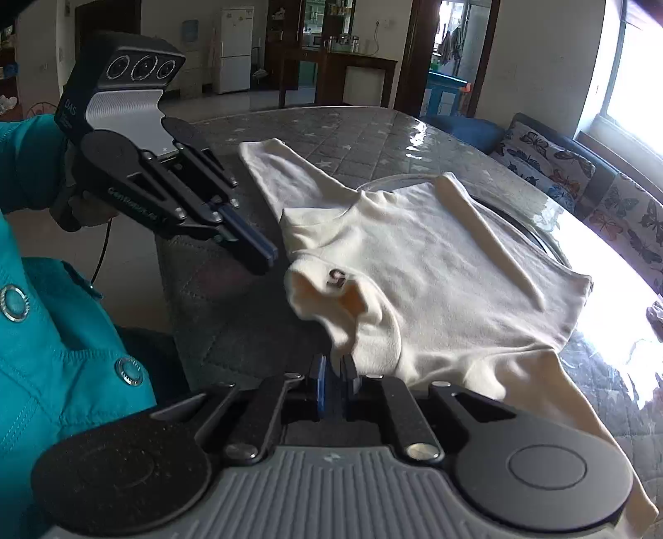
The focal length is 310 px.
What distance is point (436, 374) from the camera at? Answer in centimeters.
around 18.2 cm

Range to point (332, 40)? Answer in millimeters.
around 2288 mm

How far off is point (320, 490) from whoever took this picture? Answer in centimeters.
around 4.7 cm

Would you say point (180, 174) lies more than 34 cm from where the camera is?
no

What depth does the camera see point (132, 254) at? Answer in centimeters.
around 127.9 cm

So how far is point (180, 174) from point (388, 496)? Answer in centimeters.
around 23.8 cm

